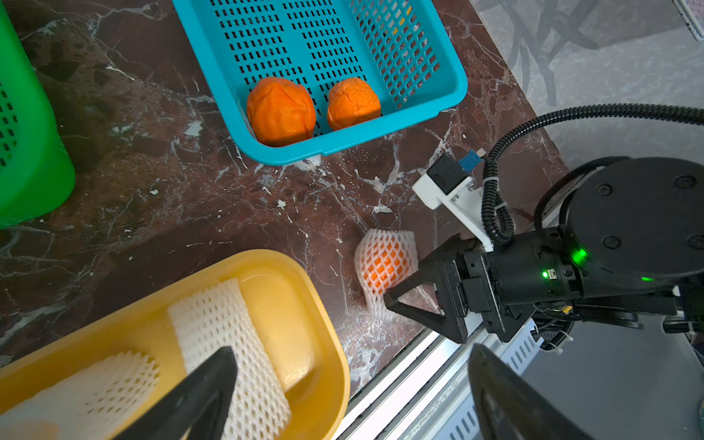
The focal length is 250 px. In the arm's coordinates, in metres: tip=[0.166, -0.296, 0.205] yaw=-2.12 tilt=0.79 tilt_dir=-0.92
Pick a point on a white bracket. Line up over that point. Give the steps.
White bracket: at (457, 202)
Where the gripper would land: (292, 313)
Error right in the image ≈ 0.129 m
Error up in the image ≈ 0.094 m
Image right, in the arm's axes = (cos(yaw), sin(yaw)) = (cos(-2.12), sin(-2.12)) = (-0.522, -0.853)
Image up, in the arm's axes = (-sin(yaw), cos(yaw)) = (0.853, -0.522)
Move = error right × image right + error up × image up = 0.129 × (-0.522, -0.853) + 0.094 × (0.853, -0.522) = (0.013, -0.159) m
Goal = tip + move = (0.166, -0.296) + (0.013, -0.159) = (0.179, -0.455) m
Distance to move = √(0.013² + (-0.159)²) = 0.160 m
Lined up before moving (within 0.02 m)? 0.160 ≥ 0.02, so no
